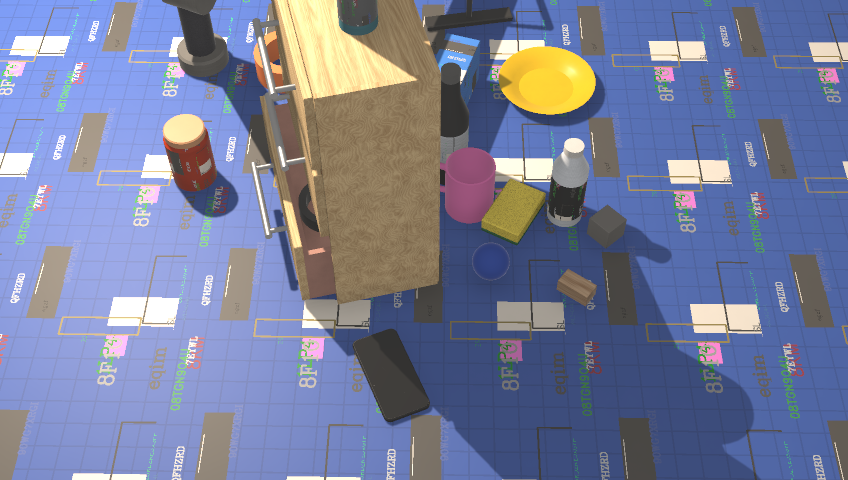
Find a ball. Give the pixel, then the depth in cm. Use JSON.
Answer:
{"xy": [490, 261], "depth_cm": 165.3}

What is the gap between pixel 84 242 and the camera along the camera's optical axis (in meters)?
1.744

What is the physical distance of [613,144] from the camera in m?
1.866

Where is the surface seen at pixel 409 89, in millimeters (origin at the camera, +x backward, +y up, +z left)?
(-1352, 184, 18)

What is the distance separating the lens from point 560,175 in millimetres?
1672

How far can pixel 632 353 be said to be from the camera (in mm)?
1614

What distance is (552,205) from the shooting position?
1735 millimetres

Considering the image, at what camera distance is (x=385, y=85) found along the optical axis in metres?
1.337

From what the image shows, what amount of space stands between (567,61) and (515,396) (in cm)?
68.3

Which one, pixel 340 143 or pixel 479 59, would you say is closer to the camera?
pixel 340 143

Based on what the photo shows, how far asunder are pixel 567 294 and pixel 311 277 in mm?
386

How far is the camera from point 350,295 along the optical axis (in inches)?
65.31

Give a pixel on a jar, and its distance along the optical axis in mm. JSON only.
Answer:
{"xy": [189, 152], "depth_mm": 1727}

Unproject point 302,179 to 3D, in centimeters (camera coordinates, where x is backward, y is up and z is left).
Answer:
(-180.6, 9.9, 19.8)

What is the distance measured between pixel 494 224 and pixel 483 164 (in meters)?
0.100

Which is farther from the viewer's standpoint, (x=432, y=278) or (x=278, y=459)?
(x=432, y=278)

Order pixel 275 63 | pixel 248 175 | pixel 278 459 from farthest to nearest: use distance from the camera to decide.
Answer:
pixel 275 63, pixel 248 175, pixel 278 459

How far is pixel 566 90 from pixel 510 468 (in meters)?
0.732

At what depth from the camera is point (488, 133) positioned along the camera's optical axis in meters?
1.883
